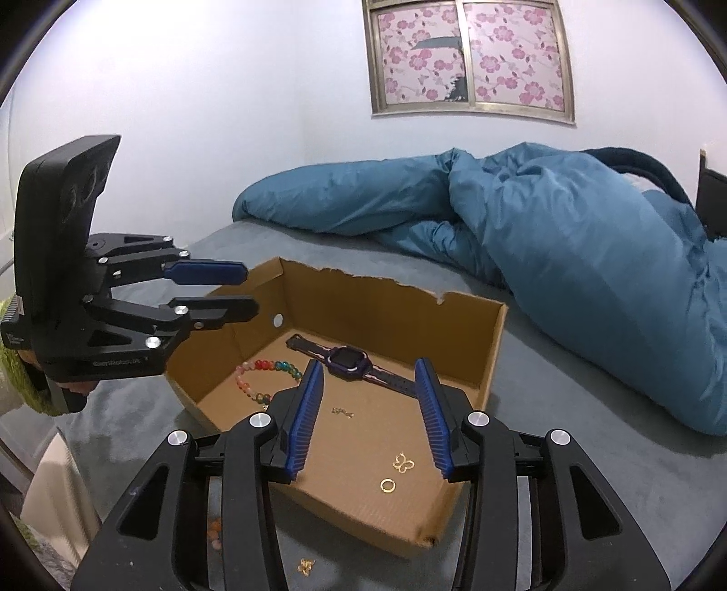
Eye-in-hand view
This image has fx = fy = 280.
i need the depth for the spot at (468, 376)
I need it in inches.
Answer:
11.5 in.
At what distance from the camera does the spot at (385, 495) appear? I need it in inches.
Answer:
7.6 in.
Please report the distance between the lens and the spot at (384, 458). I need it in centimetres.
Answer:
22.5 cm.
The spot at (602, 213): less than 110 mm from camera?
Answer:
No.
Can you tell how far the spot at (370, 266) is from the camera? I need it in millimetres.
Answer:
598 mm.
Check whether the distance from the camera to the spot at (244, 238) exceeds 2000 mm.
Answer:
No.
